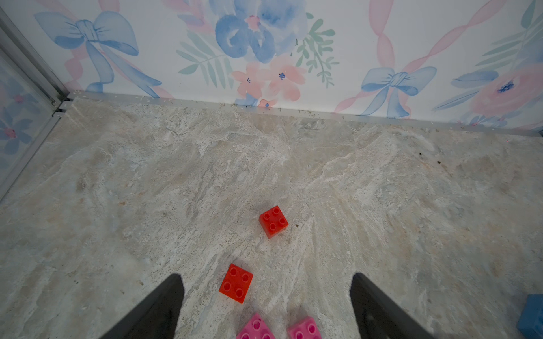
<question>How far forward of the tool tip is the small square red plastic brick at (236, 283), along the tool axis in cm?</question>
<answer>8.5 cm.</answer>
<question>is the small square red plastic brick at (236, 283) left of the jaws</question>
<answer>Yes.</answer>
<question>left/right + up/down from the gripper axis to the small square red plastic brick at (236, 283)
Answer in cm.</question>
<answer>Left 3.7 cm, down 12.6 cm.</answer>
